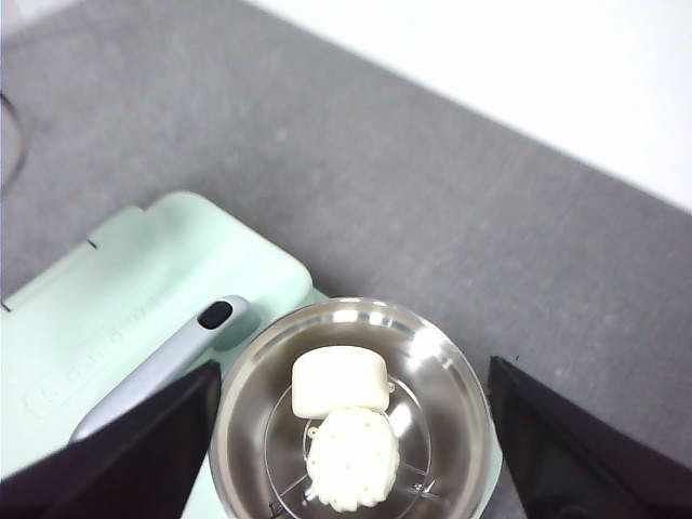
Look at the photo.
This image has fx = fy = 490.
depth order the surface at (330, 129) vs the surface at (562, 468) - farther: the surface at (330, 129)
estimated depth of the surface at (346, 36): 72.7 cm
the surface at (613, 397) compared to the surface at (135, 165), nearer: the surface at (613, 397)
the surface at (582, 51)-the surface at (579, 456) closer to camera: the surface at (579, 456)
